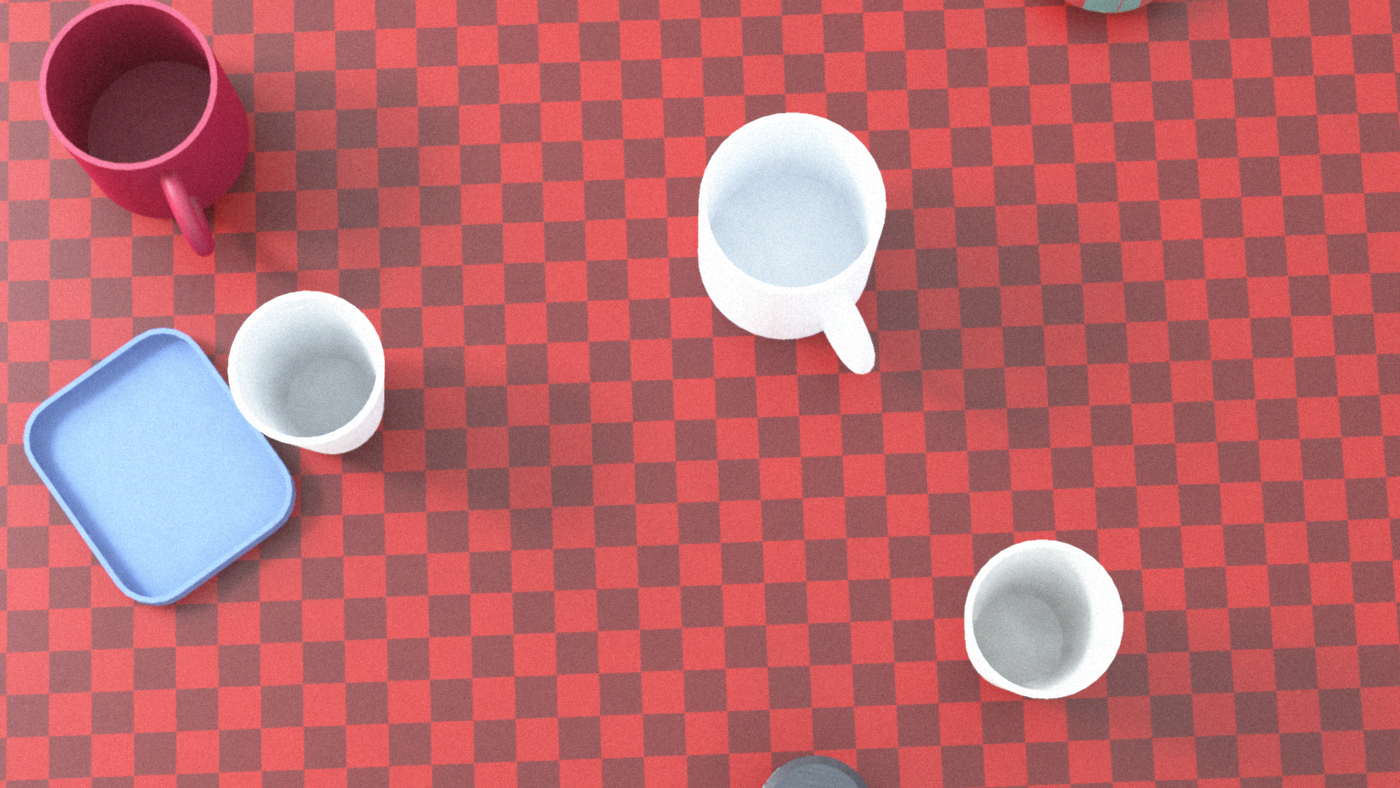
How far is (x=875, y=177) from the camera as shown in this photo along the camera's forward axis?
135.0 cm

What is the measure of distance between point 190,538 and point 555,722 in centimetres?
20.4

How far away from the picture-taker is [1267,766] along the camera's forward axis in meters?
1.415

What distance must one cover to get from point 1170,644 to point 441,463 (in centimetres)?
37.5

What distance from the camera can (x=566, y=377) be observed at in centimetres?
144.7

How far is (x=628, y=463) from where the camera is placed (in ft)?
4.722

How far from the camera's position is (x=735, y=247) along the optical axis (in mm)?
1454

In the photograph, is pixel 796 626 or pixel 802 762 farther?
pixel 796 626

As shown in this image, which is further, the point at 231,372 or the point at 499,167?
the point at 499,167

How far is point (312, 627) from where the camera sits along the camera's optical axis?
1425mm

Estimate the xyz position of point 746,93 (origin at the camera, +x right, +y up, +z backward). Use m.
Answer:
(0.024, 0.155, -1.472)

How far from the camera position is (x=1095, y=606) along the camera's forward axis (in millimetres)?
1350

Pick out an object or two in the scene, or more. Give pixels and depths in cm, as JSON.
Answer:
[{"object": "cup", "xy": [309, 372], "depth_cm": 144.2}, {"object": "tray", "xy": [159, 467], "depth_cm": 143.5}]

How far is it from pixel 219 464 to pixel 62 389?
0.086 meters

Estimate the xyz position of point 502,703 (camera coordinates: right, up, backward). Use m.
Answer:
(-0.098, -0.153, -1.419)

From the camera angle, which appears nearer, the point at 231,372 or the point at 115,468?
the point at 231,372

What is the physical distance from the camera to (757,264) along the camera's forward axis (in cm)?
145.3

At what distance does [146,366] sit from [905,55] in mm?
418
